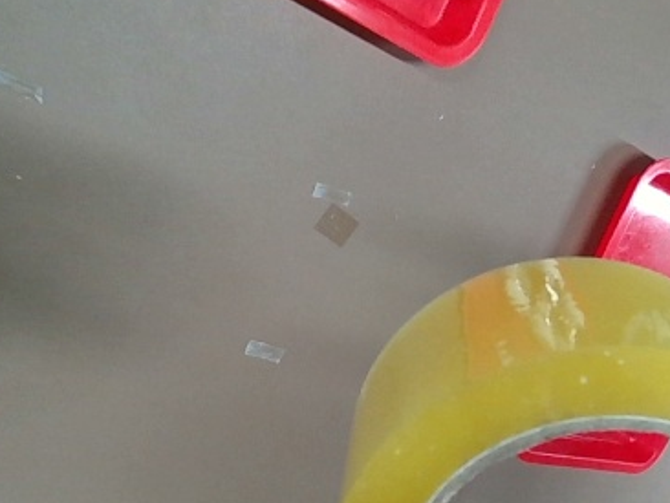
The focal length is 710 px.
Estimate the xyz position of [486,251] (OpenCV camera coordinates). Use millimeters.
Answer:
(137, 0, 630)

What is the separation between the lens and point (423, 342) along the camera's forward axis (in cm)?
15.4

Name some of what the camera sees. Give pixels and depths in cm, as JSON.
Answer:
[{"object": "tape", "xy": [597, 394], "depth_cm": 12.4}]

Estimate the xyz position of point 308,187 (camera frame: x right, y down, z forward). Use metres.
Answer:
(-0.018, -0.046, 0.531)

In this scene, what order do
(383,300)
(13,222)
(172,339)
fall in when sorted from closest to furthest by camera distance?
(13,222)
(172,339)
(383,300)

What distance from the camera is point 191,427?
21.87 inches

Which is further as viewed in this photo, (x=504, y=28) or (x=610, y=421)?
(x=504, y=28)

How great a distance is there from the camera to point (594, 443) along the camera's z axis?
30.33 inches

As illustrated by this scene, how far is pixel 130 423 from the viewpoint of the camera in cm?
53.2

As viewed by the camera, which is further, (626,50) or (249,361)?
(626,50)

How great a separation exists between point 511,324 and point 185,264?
15.59 inches

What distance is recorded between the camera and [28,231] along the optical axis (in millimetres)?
458

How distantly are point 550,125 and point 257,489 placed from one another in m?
0.41

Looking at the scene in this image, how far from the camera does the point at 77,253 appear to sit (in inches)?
18.70

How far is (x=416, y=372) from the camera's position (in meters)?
0.15

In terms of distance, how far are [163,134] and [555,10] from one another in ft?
1.08

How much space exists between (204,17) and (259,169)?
0.343ft

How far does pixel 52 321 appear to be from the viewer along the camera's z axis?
1.582 feet
